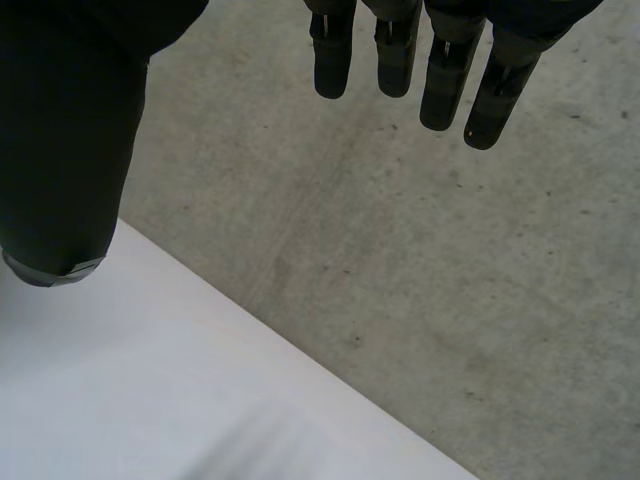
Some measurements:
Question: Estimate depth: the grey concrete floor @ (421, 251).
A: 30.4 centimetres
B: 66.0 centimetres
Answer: B

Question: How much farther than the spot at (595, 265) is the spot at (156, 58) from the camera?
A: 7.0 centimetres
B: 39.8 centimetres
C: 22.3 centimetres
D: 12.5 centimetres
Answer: C

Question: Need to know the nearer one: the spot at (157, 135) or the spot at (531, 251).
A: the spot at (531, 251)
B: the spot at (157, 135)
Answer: A

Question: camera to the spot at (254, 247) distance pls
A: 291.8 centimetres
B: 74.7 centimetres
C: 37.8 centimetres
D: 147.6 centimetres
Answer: B

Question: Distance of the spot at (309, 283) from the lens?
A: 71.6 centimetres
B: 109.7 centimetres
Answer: A

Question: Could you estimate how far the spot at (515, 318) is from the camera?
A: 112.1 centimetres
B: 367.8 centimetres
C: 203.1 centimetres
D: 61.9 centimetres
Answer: D

